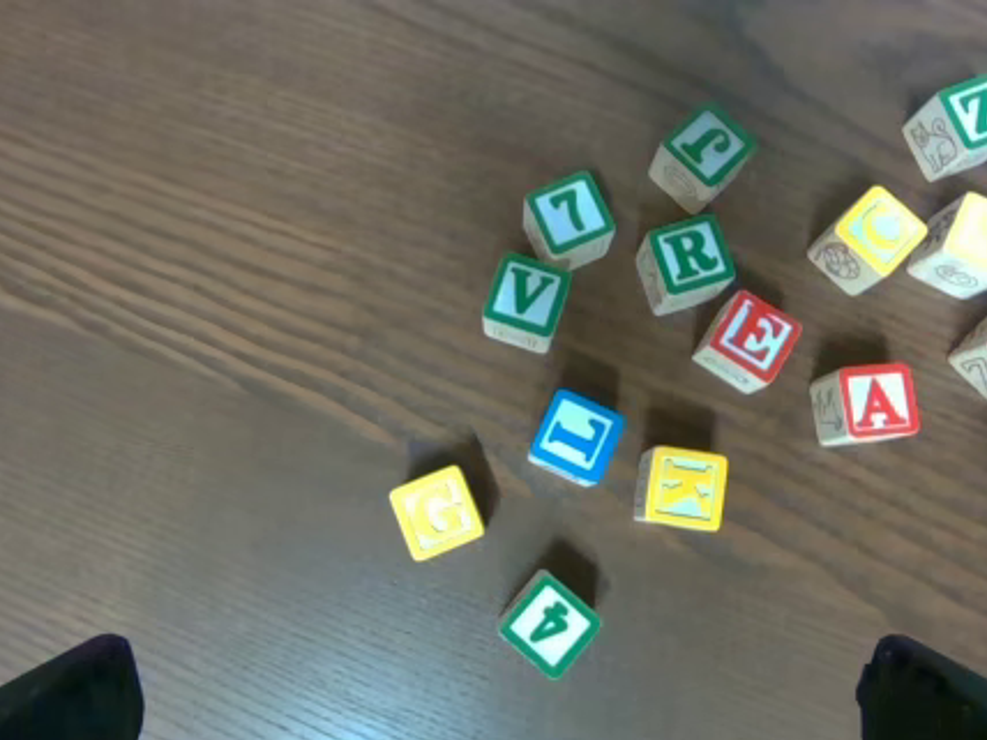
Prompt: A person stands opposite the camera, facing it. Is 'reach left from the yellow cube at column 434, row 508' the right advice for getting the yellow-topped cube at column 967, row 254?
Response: Yes.

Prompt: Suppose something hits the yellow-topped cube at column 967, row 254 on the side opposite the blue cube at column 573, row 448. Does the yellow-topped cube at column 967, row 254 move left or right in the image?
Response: Left.

